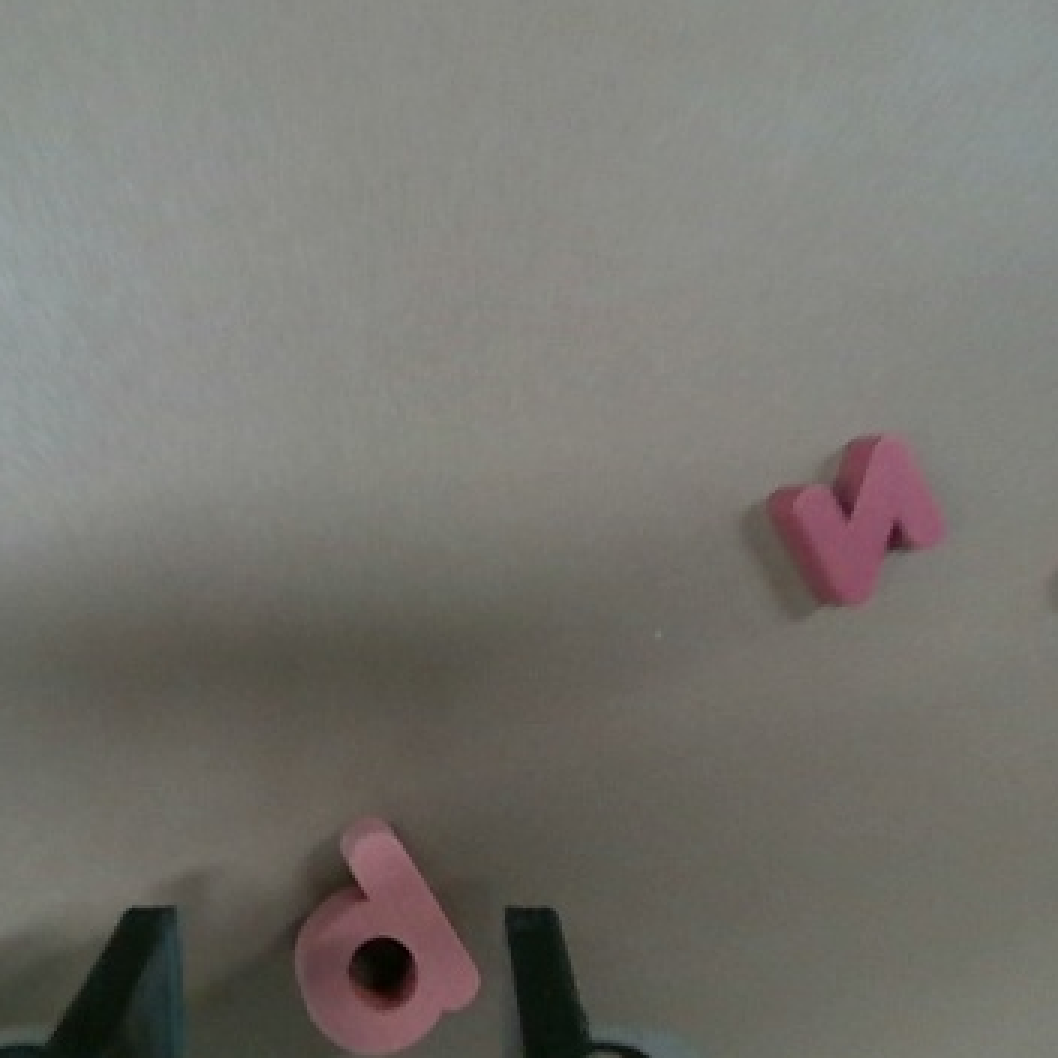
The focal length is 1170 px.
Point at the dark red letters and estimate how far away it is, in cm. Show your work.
Pixel: (855, 518)
Edges: (794, 563), (924, 477)
Size in the image = √((924 − 794)² + (563 − 477)²) = 156 px
True size ≈ 2.8 cm
Distance from the camera = focal length × true size ÷ size in the image = 1170 × 2.8 ÷ 156 = 21.0 cm
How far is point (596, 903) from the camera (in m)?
0.195
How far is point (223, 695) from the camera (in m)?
0.177
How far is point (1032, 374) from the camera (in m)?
0.213
